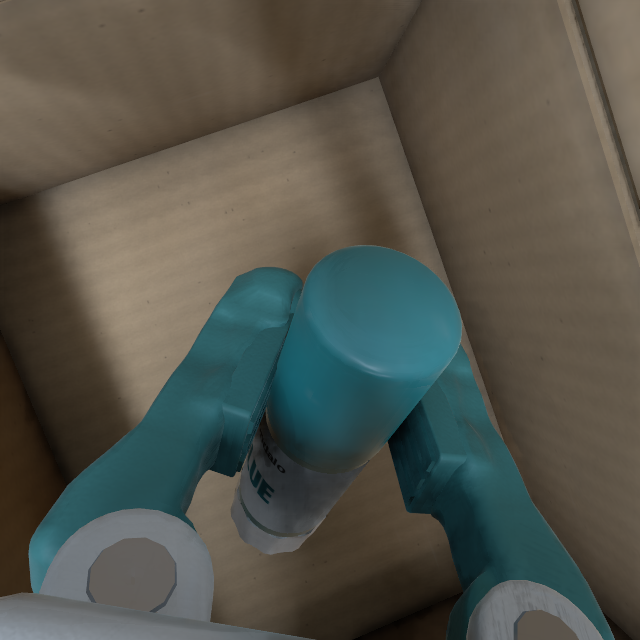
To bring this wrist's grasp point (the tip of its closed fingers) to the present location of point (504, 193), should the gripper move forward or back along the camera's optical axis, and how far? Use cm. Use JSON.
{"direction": "forward", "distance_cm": 2.3}

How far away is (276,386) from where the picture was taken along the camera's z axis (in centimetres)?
9.7

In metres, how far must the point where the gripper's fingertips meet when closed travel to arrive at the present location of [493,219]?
0.065

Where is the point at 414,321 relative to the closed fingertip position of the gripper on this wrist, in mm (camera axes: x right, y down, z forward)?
(10, -2, -44)

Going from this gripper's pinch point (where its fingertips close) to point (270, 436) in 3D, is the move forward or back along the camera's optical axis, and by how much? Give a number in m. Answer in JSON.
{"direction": "back", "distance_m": 0.018}

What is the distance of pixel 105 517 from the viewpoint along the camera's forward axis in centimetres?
6.5

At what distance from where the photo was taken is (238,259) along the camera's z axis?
20.4cm

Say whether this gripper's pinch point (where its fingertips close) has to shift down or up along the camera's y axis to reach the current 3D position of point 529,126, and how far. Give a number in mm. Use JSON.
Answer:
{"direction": "up", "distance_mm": 45}

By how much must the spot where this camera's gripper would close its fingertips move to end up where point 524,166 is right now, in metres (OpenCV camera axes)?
(0.045, -0.039, 0.009)

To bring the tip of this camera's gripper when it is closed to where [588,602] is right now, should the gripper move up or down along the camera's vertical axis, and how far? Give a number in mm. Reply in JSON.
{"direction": "down", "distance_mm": 37}

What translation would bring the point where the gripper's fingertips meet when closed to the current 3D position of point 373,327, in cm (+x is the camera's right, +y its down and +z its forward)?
(0.4, -0.1, -4.6)

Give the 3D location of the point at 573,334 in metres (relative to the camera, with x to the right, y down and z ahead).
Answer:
(0.064, 0.004, 0.139)

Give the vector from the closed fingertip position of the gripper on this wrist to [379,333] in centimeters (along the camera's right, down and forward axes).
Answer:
(0.4, 0.0, -4.7)

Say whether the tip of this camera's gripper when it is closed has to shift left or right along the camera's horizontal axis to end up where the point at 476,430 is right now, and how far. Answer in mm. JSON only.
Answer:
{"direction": "right", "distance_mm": 24}

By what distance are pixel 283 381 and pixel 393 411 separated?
0.019 meters

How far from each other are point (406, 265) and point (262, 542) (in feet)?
0.300

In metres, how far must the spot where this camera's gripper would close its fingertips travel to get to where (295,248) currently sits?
0.089

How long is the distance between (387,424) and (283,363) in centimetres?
2.0

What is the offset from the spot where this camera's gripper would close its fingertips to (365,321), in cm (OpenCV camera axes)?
(0.3, -0.2, -4.6)

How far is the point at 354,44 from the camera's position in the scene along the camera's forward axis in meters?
0.165
